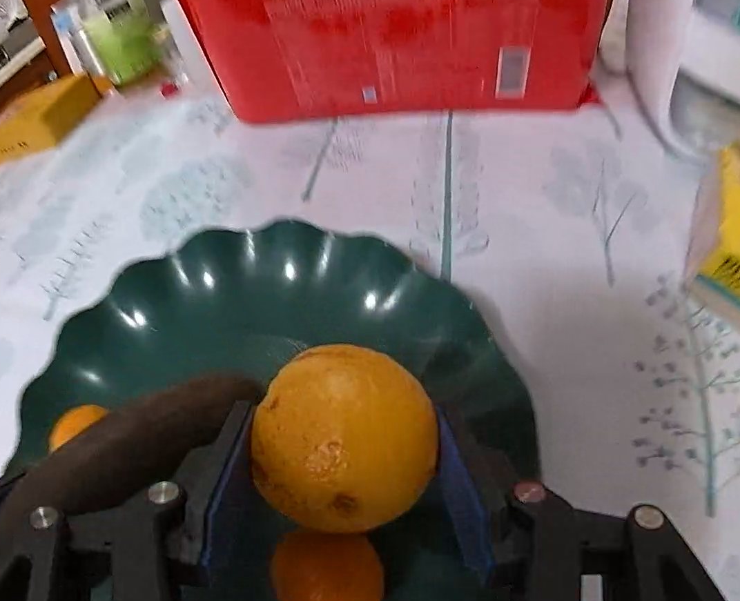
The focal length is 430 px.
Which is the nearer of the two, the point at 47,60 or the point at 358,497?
the point at 358,497

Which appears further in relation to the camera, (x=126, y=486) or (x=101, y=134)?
(x=101, y=134)

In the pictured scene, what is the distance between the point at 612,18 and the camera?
316 mm

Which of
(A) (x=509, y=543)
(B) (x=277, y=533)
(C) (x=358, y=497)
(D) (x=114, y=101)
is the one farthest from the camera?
(D) (x=114, y=101)

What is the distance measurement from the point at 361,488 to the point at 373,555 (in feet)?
0.121

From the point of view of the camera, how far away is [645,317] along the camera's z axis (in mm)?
178

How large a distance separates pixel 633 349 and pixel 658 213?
10.2 cm

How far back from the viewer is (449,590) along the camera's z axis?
11.6 centimetres

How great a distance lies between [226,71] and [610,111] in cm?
29.2

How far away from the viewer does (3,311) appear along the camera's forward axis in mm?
232

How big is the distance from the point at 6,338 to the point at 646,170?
463 millimetres

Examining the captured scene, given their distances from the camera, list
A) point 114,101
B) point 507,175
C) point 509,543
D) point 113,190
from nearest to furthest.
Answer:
point 509,543, point 507,175, point 113,190, point 114,101

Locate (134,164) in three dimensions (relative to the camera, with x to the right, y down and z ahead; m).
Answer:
(-0.195, -0.115, 0.300)

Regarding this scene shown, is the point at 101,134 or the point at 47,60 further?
the point at 47,60

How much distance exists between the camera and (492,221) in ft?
0.725

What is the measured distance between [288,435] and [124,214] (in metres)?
0.249

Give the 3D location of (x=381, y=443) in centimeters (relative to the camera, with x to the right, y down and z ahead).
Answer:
(0.3, 3.4, 9.7)

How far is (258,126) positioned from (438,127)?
0.138 m

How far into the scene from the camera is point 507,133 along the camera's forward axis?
0.263 meters

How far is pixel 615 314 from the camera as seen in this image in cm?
18.2

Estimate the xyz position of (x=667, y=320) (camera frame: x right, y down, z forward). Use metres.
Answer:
(0.152, 0.010, 0.176)

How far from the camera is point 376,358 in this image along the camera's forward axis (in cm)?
11.3

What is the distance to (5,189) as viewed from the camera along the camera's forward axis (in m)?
0.337
